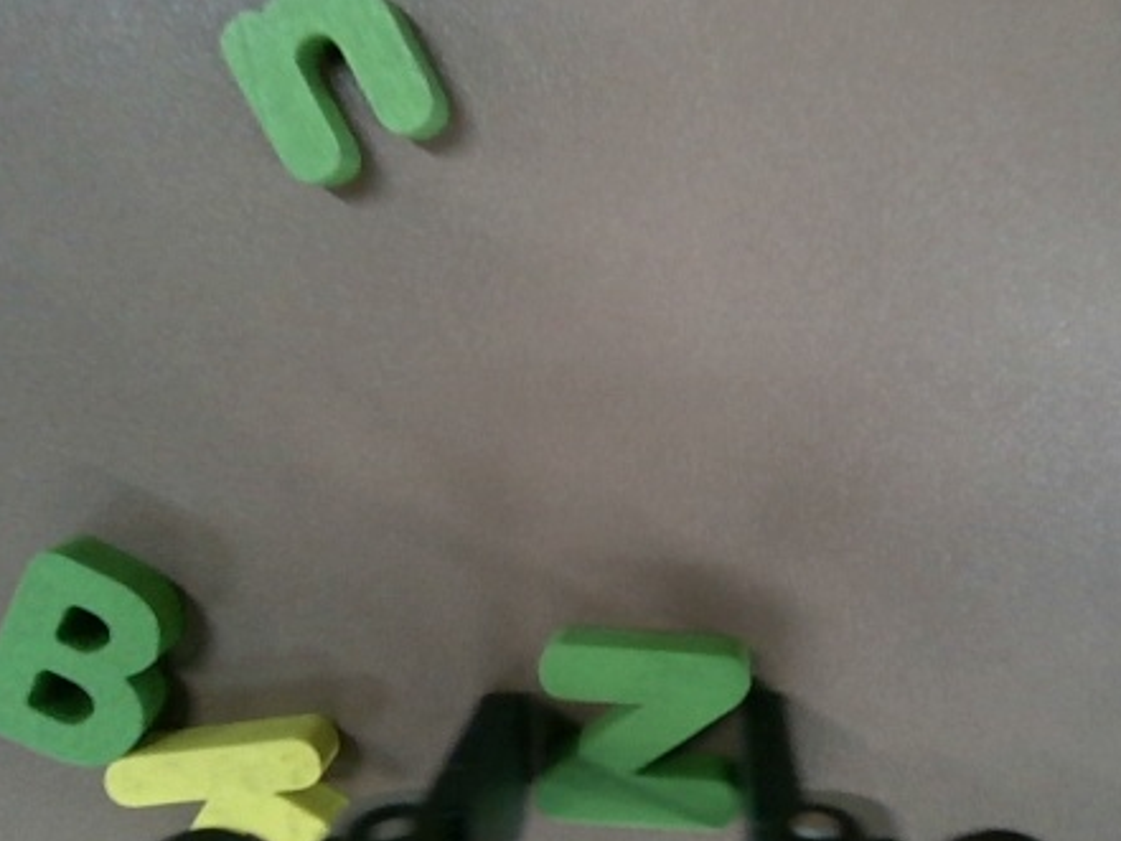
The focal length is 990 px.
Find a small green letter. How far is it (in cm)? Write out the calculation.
Location: (72, 687)
Endpoints: (42, 753), (129, 556)
Span in pixels = √((129 − 42)² + (753 − 556)²) = 215 px
Real span ≈ 3.3 cm
Depth = focal length × real span / span in pixels = 990 × 3.3 / 215 = 15.2 cm
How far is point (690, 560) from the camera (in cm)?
15.0
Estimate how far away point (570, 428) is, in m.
0.147
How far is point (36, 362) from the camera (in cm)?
14.4
